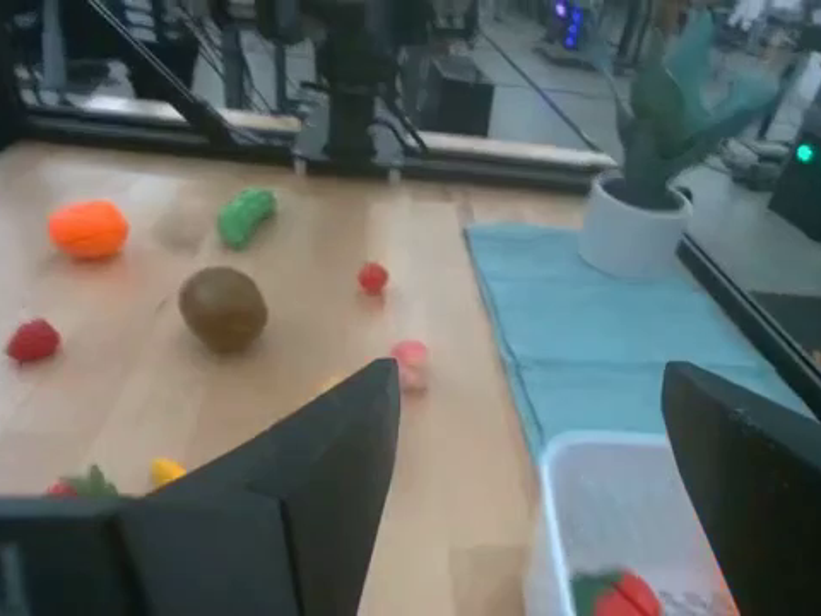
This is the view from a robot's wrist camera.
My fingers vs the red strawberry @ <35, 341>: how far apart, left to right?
That's 276 mm left.
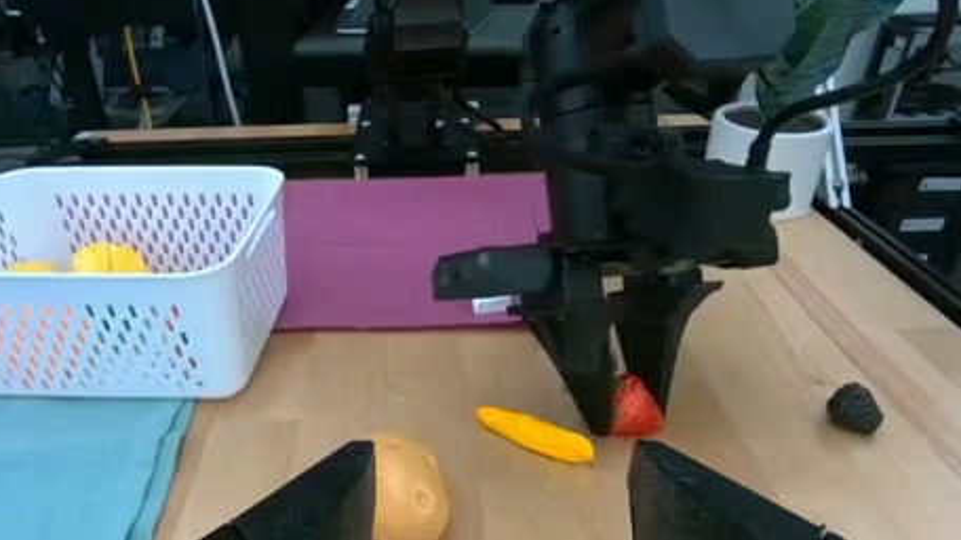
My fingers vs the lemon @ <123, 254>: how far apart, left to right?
That's 214 mm left.
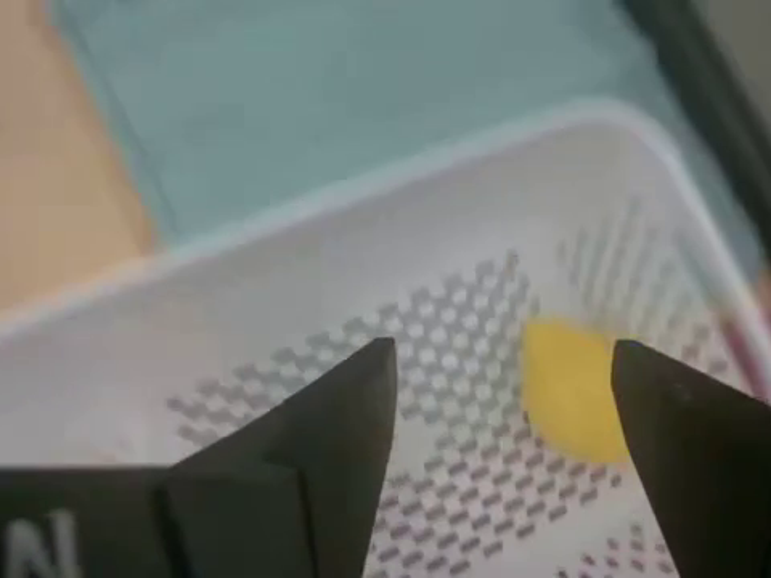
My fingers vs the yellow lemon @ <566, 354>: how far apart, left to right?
That's 31 mm right.
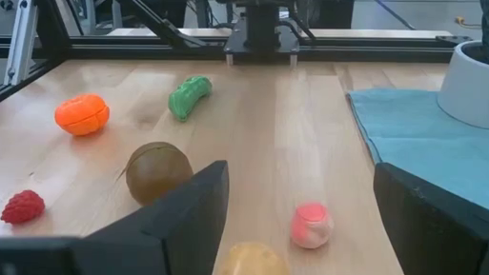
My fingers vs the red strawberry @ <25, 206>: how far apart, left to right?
That's 208 mm left.
